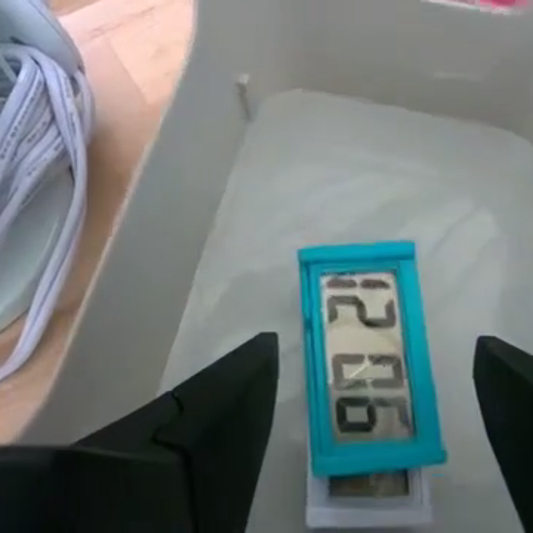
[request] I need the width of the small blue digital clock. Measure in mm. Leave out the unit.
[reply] 33
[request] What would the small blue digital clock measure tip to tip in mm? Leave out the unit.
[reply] 60
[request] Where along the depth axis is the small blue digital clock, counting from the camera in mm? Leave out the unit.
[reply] 128
